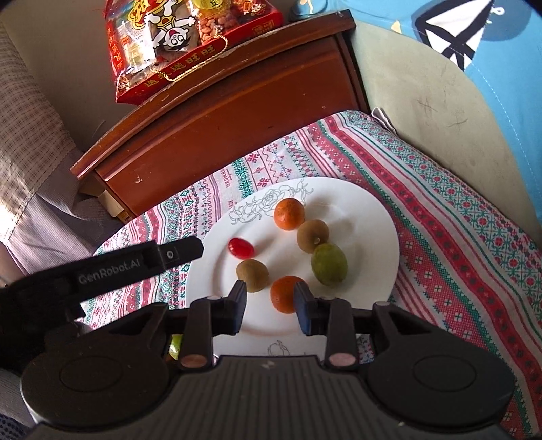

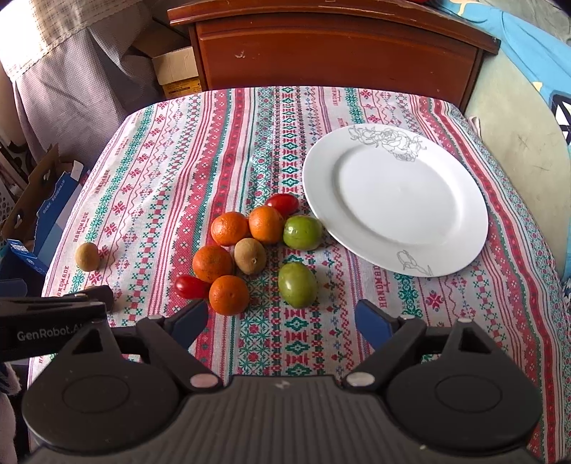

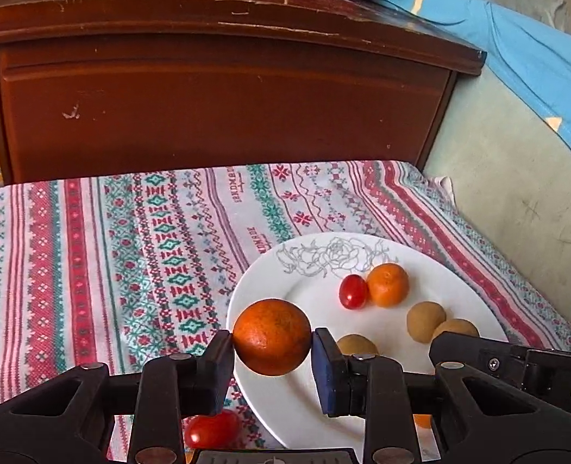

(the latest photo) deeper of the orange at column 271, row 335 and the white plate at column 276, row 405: the white plate
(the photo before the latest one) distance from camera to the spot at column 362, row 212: 0.238 m
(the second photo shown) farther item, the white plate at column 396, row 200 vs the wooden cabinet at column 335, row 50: the wooden cabinet
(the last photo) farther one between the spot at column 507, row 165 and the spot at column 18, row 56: the spot at column 507, row 165
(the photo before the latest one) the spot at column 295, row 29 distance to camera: 0.281 m
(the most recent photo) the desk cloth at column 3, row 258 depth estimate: 0.244 m
